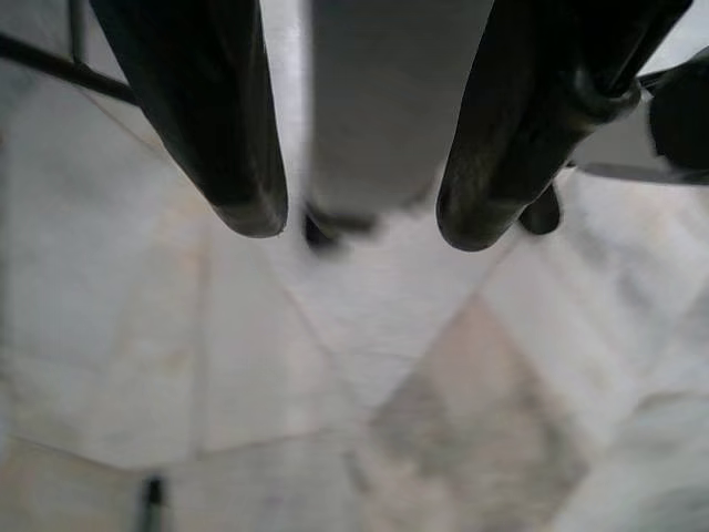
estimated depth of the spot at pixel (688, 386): 25.6 in
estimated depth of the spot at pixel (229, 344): 22.7 in
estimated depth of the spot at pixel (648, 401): 25.3 in
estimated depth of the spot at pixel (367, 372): 23.3 in
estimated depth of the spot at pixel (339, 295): 23.3 in
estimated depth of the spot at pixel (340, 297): 23.3 in
